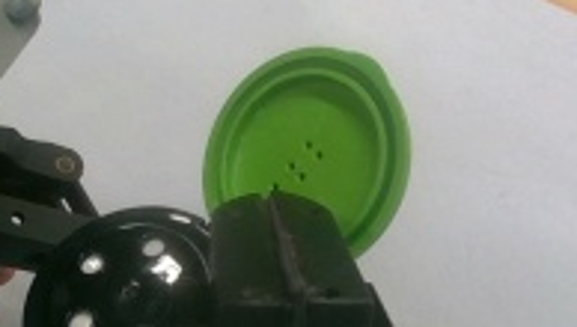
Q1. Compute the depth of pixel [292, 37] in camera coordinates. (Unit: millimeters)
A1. 309 millimeters.

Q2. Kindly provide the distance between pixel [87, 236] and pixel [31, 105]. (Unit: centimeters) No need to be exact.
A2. 19 centimeters.

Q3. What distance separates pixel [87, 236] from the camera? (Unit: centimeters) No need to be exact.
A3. 11 centimeters.

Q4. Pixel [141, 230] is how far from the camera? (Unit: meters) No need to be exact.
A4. 0.12 meters.

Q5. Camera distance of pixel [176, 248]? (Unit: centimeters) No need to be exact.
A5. 12 centimeters.

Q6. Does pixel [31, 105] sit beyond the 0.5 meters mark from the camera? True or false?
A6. False.

